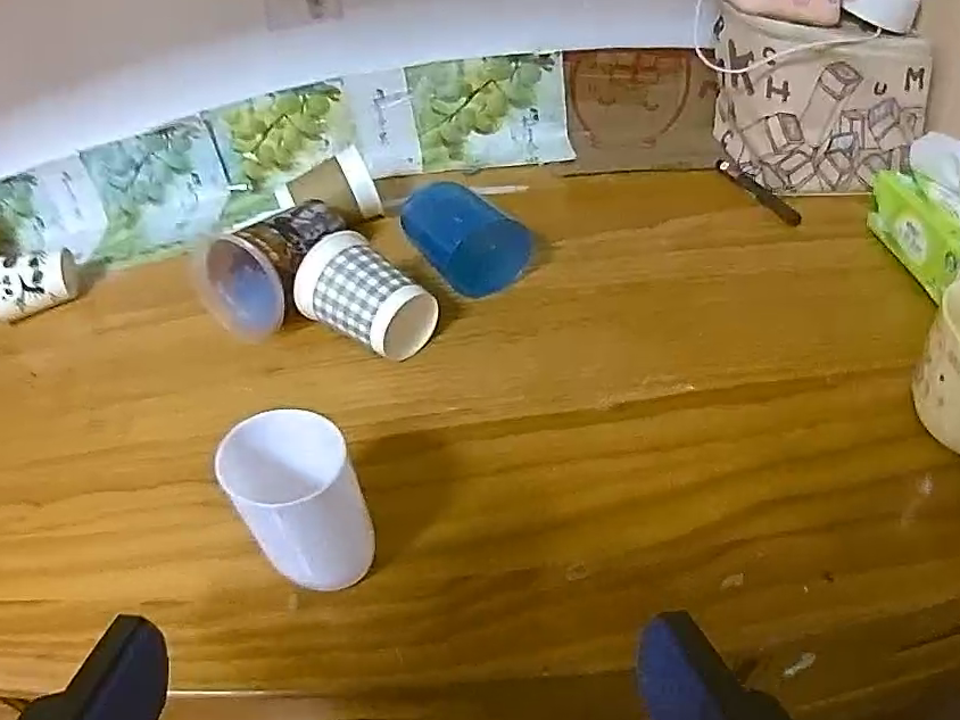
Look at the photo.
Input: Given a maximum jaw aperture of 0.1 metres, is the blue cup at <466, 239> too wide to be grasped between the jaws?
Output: No.
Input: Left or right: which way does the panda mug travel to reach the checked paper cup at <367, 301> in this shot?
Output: Right.
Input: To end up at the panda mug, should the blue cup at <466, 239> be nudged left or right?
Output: Left.
